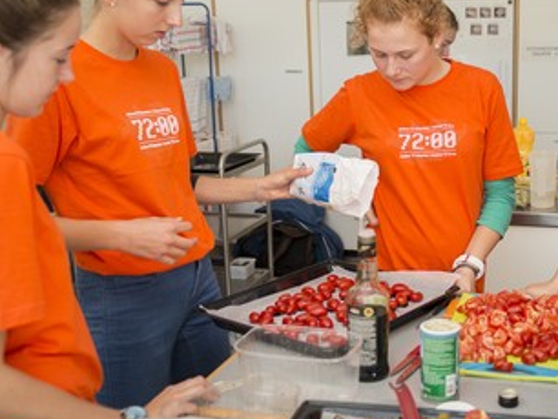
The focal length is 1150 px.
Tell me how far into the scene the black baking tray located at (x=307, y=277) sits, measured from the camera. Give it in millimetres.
2518 millimetres
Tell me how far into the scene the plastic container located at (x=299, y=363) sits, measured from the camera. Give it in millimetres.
1946 millimetres
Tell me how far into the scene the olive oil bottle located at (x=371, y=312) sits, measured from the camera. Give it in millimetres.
1940 millimetres
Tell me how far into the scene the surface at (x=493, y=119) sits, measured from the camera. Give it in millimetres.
2668 millimetres
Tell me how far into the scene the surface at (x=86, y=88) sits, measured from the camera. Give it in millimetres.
2154 millimetres
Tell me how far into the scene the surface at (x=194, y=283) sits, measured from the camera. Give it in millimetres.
2357 millimetres
